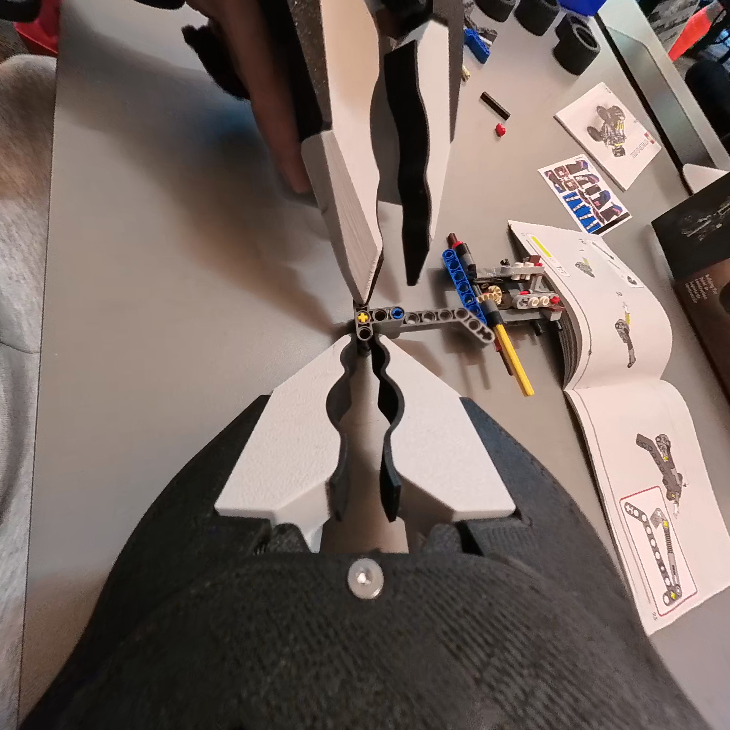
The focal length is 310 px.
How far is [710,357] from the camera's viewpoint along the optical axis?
0.875ft

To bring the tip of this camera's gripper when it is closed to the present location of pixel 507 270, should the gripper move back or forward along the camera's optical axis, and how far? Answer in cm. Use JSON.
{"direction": "forward", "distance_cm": 3.0}

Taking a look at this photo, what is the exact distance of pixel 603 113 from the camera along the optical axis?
0.34 meters

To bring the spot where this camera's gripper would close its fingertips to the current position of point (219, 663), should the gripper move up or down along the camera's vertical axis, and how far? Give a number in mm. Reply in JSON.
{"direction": "down", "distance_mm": 55}

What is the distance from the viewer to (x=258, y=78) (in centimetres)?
11.3

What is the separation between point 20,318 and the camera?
0.569ft

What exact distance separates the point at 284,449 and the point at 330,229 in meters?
0.09

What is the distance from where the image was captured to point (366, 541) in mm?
135

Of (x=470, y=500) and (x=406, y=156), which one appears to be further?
(x=406, y=156)

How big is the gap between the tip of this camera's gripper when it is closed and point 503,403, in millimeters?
95

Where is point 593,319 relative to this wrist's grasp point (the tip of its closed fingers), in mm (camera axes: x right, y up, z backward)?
(145, 15, -42)

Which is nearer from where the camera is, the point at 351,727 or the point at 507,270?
the point at 351,727

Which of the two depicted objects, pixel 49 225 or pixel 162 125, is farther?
pixel 162 125

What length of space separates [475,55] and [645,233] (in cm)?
23.7

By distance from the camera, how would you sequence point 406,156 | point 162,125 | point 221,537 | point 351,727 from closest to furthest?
point 351,727
point 221,537
point 406,156
point 162,125

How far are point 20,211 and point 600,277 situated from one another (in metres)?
0.38

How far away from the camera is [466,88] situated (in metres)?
0.27

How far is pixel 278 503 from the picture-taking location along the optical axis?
0.06 meters

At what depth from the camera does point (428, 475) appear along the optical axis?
2.78 inches

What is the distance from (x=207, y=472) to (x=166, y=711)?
0.04 m

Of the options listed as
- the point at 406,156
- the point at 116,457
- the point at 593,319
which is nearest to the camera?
the point at 116,457

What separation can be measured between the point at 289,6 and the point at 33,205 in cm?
21.2

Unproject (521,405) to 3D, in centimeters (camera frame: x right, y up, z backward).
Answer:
(9.5, -2.5, -18.6)

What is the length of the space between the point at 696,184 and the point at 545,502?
0.53m

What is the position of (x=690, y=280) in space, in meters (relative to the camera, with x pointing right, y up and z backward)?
(0.289, 0.075, -0.272)

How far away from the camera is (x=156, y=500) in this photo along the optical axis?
0.07m

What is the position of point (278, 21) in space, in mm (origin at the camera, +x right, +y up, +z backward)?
(-24, 96, -86)
